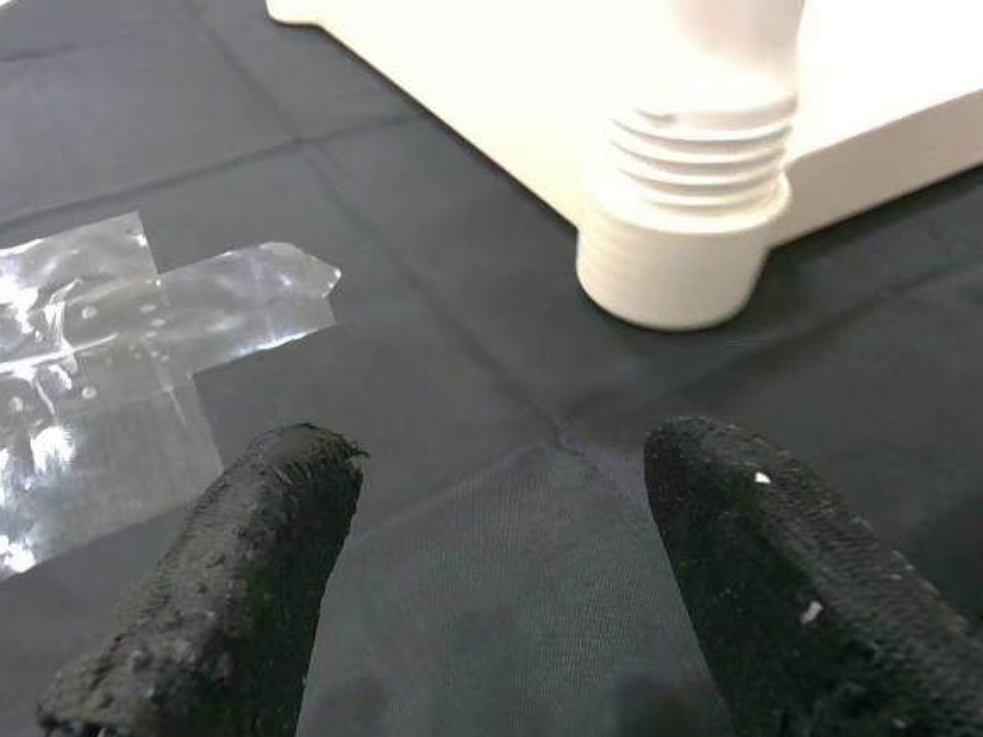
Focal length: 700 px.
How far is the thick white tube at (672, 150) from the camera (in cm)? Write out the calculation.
True size ≈ 4.6 cm
Opposite edges: (598, 143), (783, 161)
Size in pixels = √((783 - 598)² + (161 - 143)²) = 186 px
Depth = focal length · true size / size in pixels = 700 · 4.6 / 186 = 17.3 cm
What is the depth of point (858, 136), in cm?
21.0
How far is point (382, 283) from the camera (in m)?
0.229
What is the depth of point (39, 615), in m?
0.154
